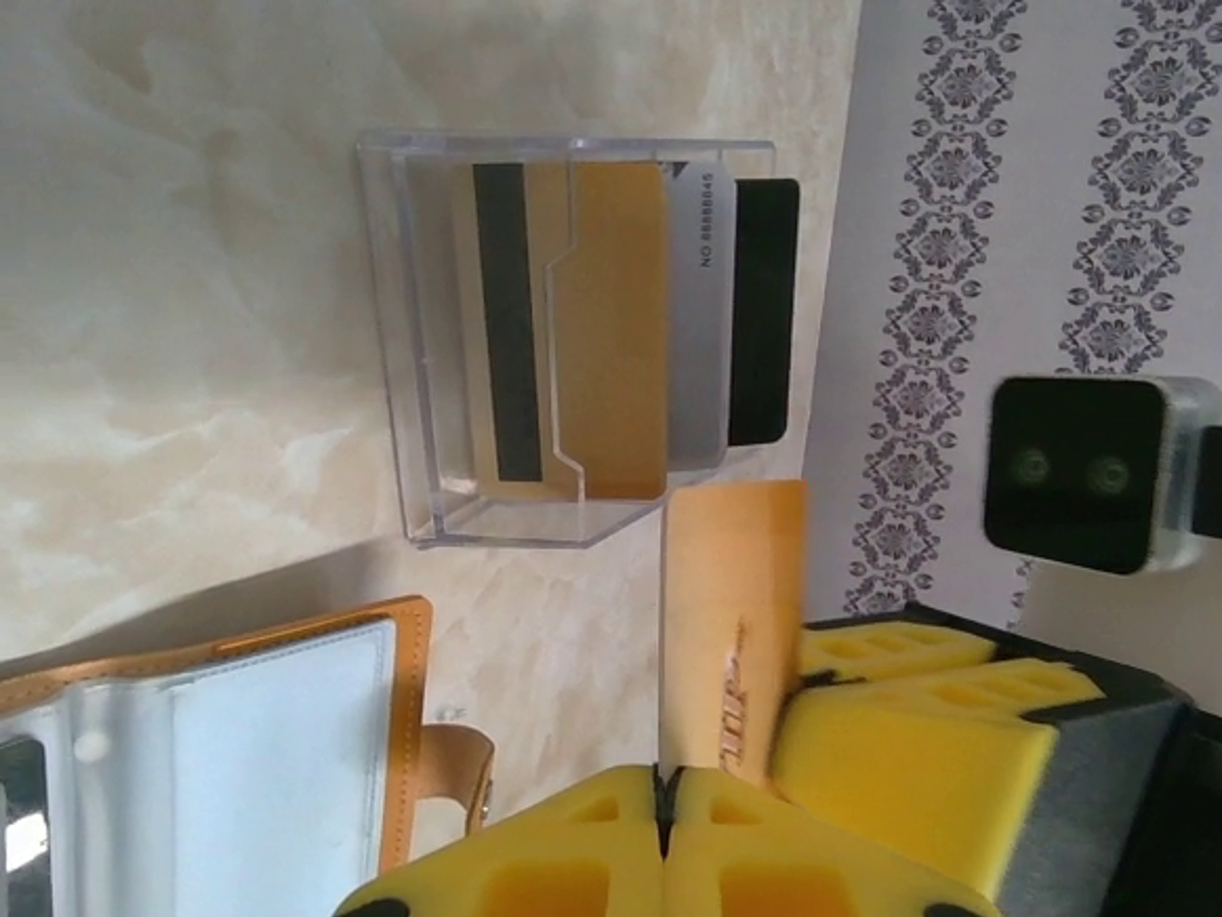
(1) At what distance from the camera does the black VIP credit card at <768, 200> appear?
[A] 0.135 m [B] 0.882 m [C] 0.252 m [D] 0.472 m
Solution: [C] 0.252 m
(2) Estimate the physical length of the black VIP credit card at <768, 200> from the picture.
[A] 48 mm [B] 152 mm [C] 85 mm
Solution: [C] 85 mm
